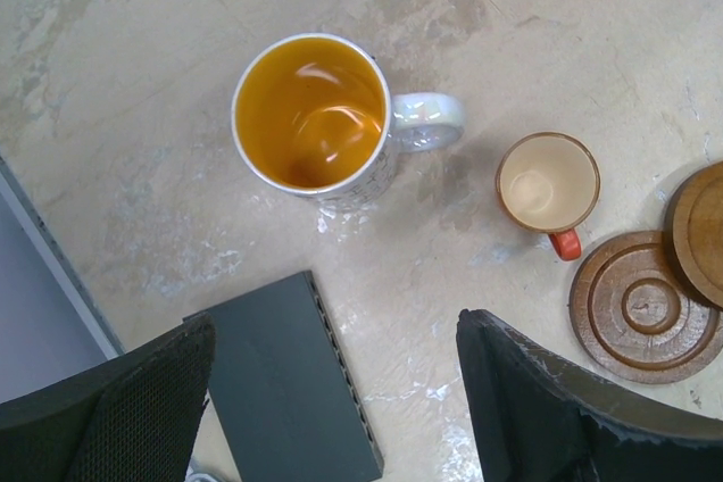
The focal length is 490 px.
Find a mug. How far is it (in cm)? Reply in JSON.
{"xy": [548, 174], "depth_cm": 31.1}
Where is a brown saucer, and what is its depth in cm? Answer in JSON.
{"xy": [651, 333], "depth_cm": 34.6}
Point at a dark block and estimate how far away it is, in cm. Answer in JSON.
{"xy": [287, 404], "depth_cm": 35.3}
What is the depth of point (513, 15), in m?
0.37
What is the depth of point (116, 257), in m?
0.39
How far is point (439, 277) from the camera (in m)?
0.37
